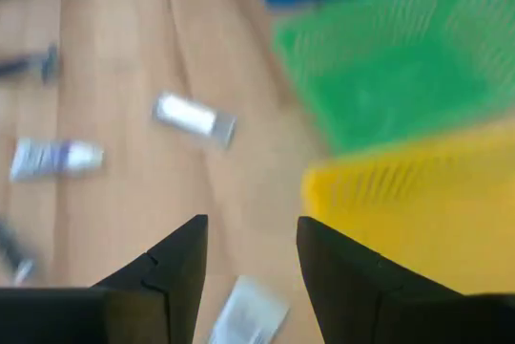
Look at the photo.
Straight-line distance, gripper fingertips to the toothpaste tube at pixel (44, 158), in inches? Just the number.
9.8
would 9 inches of forward travel leave the gripper short of the foil tube at pixel (179, 113)
No.
Identify whether the foil tube at pixel (179, 113) is left or right of the gripper in the image.
left
